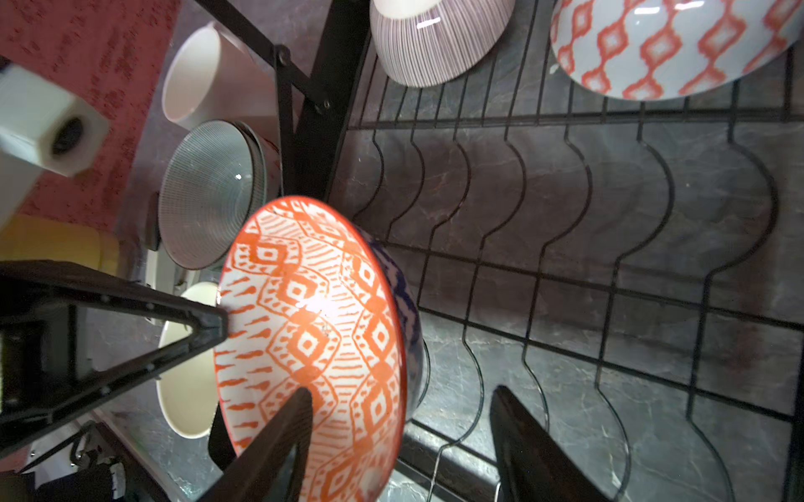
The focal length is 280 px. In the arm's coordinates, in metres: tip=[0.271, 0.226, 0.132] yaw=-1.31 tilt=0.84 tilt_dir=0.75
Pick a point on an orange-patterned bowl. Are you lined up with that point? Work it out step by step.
Orange-patterned bowl: pixel (305, 295)
Going straight down, the gripper lands at: (474, 361)
Offset right in the image: about -0.064 m
Offset up in the image: about 0.039 m
Image right, in the arm's axes = (cos(yaw), sin(yaw)) = (cos(-1.31), sin(-1.31)) = (0.258, -0.966)
Image up, in the arm's axes = (-sin(yaw), cos(yaw)) = (0.966, 0.258)
Move = offset right * image right + offset up * image up = -0.064 * (0.258, -0.966) + 0.039 * (0.966, 0.258) = (0.021, 0.072) m
Goal = tip + move = (0.271, 0.226) + (0.021, 0.072) = (0.292, 0.298) m
Distance to move = sqrt(0.021^2 + 0.072^2) = 0.075 m
Lined up (within 0.02 m)? 0.075 >= 0.02, so no
